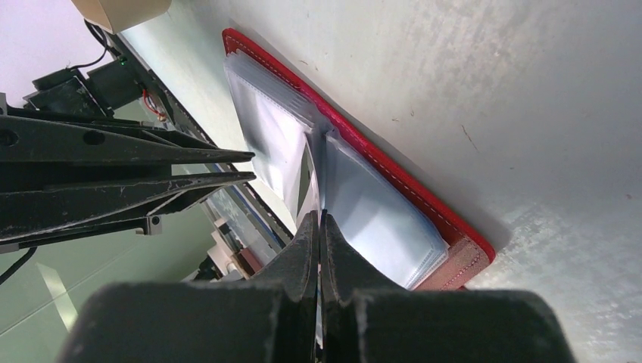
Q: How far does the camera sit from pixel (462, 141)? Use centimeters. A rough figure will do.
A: Its depth is about 9 cm.
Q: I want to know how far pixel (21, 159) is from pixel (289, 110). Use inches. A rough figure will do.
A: The distance is about 5 in.
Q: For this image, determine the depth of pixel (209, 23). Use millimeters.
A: Approximately 186 mm.
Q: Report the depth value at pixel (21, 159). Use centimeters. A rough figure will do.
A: I'd say 15 cm.
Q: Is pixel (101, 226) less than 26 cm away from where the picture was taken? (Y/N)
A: Y
